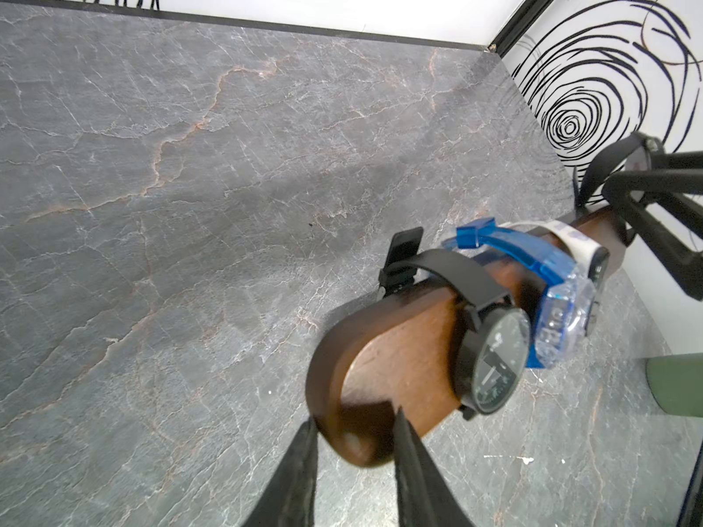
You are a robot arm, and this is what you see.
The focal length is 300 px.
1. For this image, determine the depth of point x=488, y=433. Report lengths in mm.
It's 286 millimetres away.
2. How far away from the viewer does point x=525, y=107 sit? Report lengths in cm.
Approximately 56.1 centimetres.
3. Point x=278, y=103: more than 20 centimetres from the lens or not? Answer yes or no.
yes
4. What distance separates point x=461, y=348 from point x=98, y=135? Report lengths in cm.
roughly 28.9 centimetres
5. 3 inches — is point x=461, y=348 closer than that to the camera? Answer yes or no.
no
